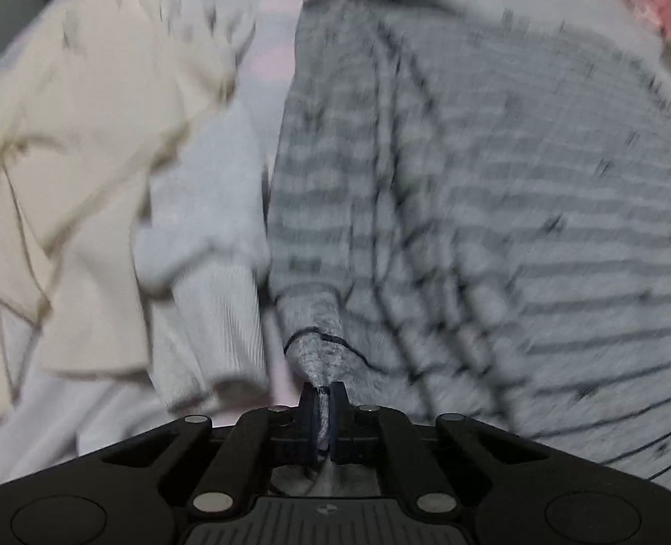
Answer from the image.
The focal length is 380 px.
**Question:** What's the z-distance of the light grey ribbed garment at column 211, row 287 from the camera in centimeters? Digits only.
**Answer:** 16.7

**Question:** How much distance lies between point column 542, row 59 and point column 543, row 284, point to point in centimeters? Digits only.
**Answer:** 29.8

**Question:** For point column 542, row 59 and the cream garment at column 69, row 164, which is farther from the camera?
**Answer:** point column 542, row 59

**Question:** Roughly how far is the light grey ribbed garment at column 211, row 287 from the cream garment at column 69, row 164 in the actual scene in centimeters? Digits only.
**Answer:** 14.1

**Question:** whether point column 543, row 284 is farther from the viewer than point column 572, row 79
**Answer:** no

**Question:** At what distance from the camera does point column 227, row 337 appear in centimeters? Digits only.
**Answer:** 15.8

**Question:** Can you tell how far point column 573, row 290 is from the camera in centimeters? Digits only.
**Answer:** 20.7

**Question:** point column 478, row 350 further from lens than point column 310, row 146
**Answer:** no

